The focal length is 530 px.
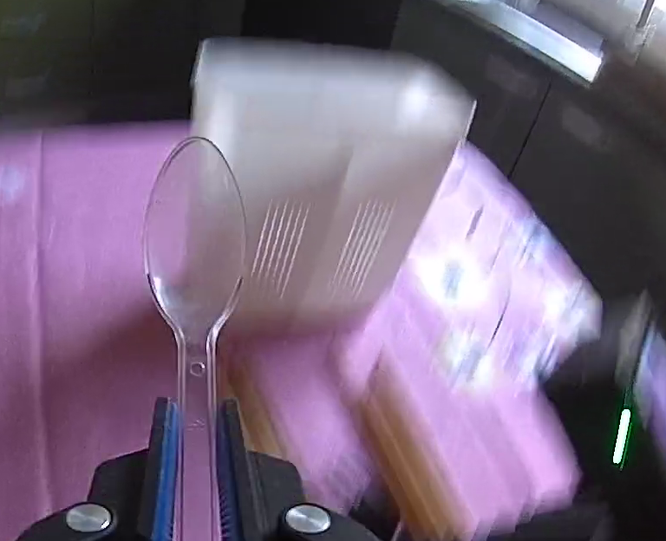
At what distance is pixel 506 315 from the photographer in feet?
1.401

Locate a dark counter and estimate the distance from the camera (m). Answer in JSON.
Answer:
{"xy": [545, 37], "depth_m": 0.991}

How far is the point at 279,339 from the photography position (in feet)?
1.125

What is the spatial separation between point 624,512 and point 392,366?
22.8 cm

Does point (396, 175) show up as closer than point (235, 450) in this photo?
No

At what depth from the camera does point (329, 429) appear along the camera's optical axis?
30.5cm

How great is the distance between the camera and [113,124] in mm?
1702

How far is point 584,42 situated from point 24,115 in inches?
69.57

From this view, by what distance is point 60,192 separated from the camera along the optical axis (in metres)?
0.386

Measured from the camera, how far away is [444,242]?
472 mm

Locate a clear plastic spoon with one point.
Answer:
(193, 246)

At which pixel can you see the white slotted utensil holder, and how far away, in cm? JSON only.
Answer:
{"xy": [329, 185], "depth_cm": 27.6}

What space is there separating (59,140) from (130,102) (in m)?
1.552

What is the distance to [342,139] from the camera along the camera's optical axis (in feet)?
0.838

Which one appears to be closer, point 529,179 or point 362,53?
point 529,179

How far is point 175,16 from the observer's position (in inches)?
65.95

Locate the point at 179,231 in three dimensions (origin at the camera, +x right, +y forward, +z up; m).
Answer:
(-0.043, 0.146, 0.011)

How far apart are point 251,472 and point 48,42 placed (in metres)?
1.793

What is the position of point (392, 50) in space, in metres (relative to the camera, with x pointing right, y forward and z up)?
(0.157, 1.154, 0.497)

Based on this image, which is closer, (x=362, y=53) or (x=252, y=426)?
(x=252, y=426)
